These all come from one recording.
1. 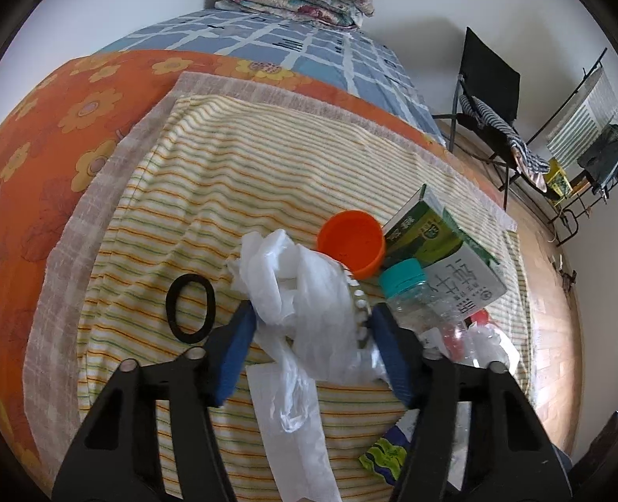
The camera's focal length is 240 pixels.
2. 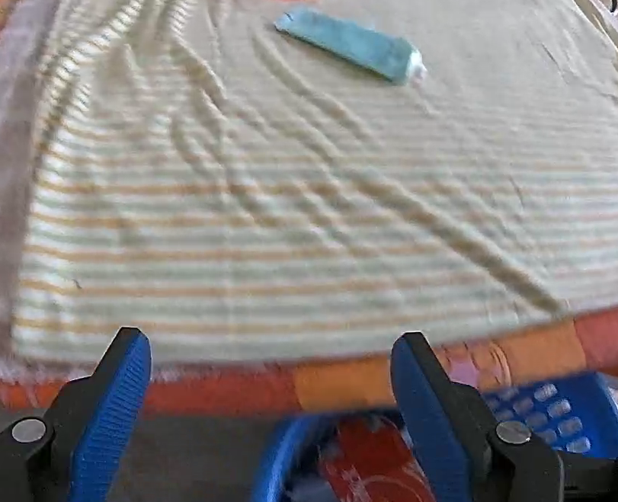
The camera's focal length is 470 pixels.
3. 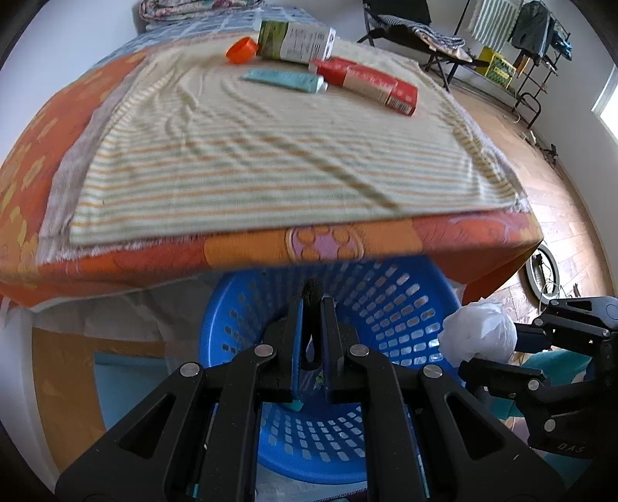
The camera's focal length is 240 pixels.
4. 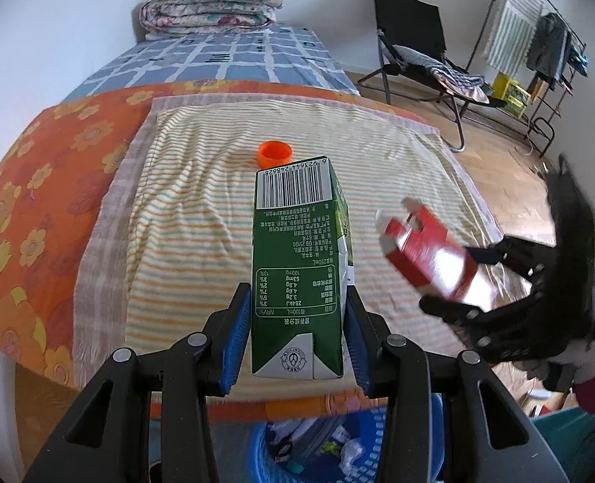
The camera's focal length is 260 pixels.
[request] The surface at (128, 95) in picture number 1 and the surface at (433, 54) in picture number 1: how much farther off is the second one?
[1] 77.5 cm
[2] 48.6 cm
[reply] 1
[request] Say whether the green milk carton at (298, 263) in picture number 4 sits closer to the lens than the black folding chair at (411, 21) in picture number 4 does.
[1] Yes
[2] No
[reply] 1
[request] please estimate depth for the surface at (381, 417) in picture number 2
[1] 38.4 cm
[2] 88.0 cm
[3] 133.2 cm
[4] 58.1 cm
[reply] 1
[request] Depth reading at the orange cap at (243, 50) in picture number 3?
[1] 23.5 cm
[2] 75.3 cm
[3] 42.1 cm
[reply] 1
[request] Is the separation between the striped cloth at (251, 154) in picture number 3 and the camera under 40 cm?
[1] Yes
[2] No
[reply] 1
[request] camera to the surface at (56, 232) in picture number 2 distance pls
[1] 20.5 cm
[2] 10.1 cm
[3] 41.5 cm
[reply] 1
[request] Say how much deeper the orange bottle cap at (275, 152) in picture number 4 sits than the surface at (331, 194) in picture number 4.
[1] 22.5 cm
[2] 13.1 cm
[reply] 1
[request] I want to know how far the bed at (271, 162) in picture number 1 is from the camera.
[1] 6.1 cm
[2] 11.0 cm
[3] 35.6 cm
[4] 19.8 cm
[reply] 4
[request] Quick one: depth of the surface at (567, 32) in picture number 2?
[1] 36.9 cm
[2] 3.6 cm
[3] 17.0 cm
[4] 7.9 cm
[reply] 1
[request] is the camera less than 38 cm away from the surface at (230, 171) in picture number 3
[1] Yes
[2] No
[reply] 1
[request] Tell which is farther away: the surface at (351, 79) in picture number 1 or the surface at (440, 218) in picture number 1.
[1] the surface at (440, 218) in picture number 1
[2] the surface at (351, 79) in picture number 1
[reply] 2
